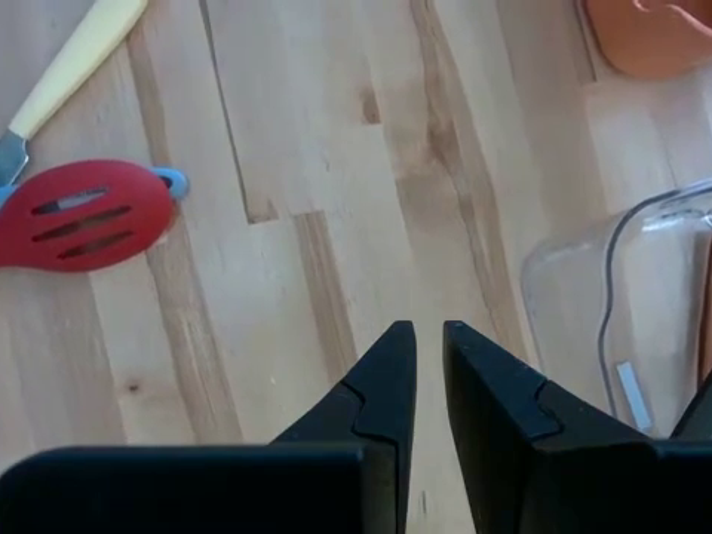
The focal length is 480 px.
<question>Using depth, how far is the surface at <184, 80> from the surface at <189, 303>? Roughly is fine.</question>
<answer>The distance is about 12 cm.</answer>
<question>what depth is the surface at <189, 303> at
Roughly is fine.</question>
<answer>27 cm from the camera.</answer>
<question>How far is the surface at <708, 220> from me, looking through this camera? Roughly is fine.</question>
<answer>Depth: 30 cm.</answer>
